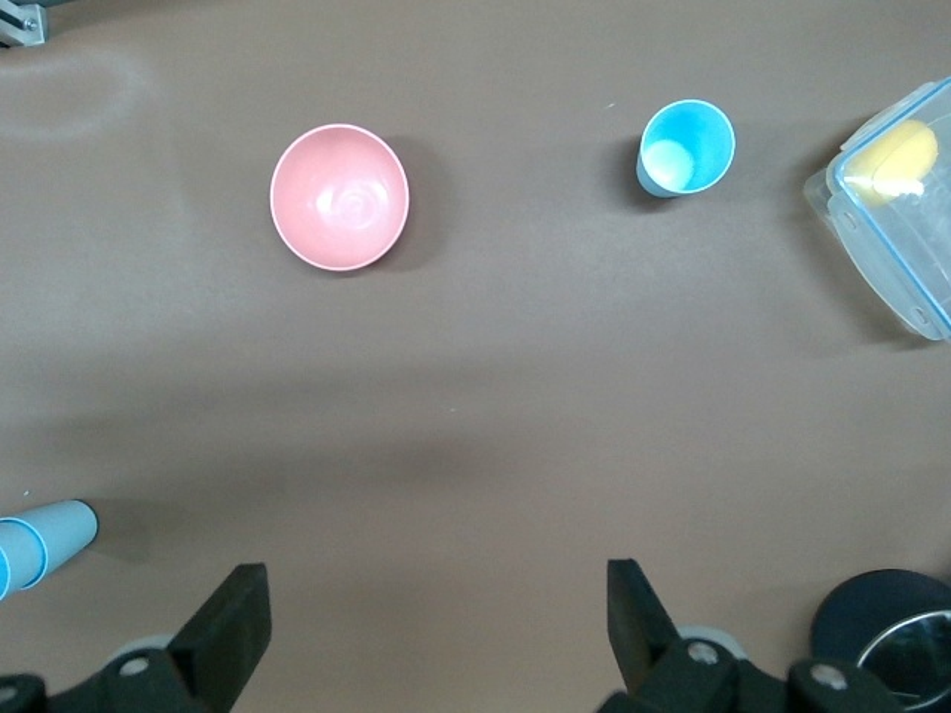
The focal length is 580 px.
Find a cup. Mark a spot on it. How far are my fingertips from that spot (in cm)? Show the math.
Where the fingertips would meet: at (441, 568), depth ≈ 16.4 cm
Cup: at (688, 141), depth ≈ 54.3 cm
Ahead = object depth - fingertip depth = 54.3 - 16.4 = 37.9 cm
Right of the fingertips ≈ 21.0 cm
Down from the fingertips ≈ -26.6 cm
Distance = √(ahead² + right² + down²) = √(37.9² + 21.0² + (-26.6)²) = 50.8 cm
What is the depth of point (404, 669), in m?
0.643
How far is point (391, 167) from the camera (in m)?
0.557
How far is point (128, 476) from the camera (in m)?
0.652
